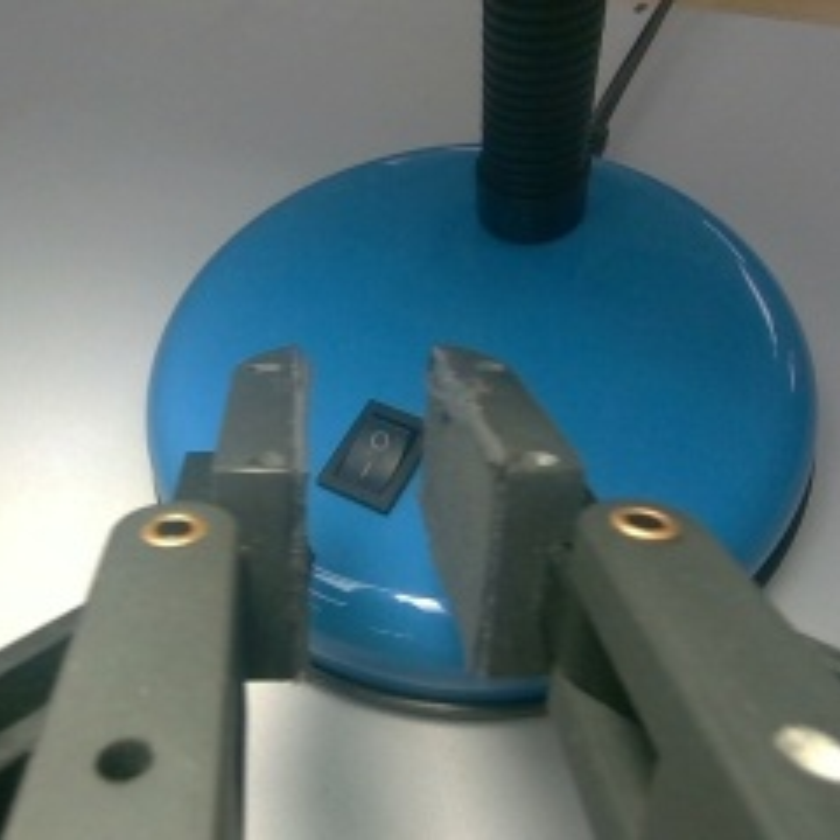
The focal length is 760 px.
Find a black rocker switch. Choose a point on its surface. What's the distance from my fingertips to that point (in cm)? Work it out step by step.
Where the fingertips would meet: at (370, 463), depth ≈ 11.2 cm
Black rocker switch: at (372, 453), depth ≈ 14.4 cm
Forward = object depth − fingertip depth = 14.4 − 11.2 = 3.2 cm
Right of the fingertips ≈ 0.3 cm
Down from the fingertips ≈ 0.0 cm
Distance = √(forward² + right² + down²) = √(3.2² + 0.3² + 0.0²) = 3.2 cm
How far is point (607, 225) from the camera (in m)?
0.17
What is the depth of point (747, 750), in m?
0.05
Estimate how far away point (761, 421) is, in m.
0.14
